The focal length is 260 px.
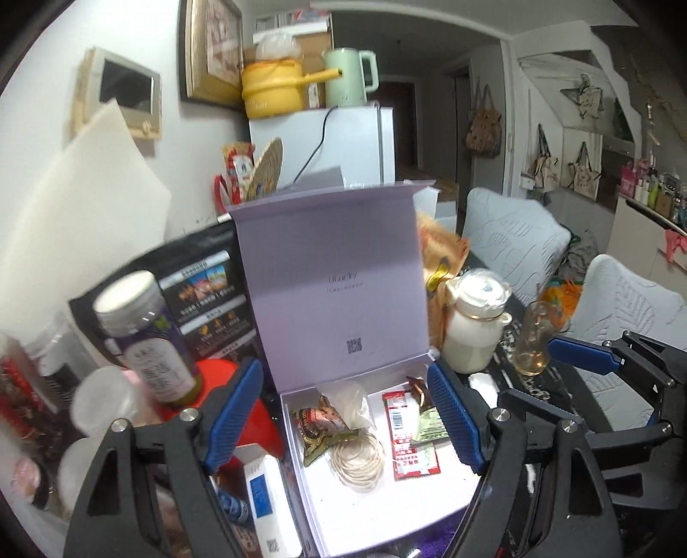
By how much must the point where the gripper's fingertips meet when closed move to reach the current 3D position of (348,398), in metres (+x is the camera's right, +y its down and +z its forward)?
(0.008, 0.090, 0.156)

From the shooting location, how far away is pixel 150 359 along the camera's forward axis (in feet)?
0.52

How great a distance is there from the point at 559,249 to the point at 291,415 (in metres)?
0.60

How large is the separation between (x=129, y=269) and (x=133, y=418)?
0.522ft

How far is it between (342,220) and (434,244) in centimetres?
13.5

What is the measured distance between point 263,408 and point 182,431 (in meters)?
0.21

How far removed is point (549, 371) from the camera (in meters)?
0.35

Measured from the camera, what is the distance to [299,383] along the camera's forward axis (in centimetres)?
32.6

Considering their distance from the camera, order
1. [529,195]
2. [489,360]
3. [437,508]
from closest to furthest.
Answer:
[437,508] → [489,360] → [529,195]

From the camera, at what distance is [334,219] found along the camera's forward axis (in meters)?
0.30

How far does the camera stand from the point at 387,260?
325 millimetres

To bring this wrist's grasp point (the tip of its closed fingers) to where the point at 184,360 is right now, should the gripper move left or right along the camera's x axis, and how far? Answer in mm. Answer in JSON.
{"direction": "left", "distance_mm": 134}

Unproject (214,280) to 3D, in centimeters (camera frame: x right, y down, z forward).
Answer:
(-14.2, -1.1, 26.9)

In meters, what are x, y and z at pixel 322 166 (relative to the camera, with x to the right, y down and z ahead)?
(-0.068, -0.435, 0.852)

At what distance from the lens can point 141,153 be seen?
1.080 feet

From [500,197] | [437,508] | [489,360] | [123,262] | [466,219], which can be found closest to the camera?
[437,508]

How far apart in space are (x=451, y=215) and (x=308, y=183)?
47.7 centimetres

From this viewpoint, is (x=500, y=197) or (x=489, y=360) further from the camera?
(x=500, y=197)

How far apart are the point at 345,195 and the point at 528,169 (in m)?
1.97

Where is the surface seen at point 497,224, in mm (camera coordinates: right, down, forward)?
(473, -202, 686)

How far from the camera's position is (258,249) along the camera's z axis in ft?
0.94

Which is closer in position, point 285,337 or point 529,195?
point 285,337

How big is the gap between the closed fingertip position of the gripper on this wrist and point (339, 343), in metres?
0.20

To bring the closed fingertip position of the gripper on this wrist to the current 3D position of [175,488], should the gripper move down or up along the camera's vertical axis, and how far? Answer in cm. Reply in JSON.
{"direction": "down", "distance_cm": 1.7}

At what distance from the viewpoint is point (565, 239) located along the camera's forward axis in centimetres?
41.5

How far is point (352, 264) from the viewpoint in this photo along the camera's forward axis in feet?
1.03
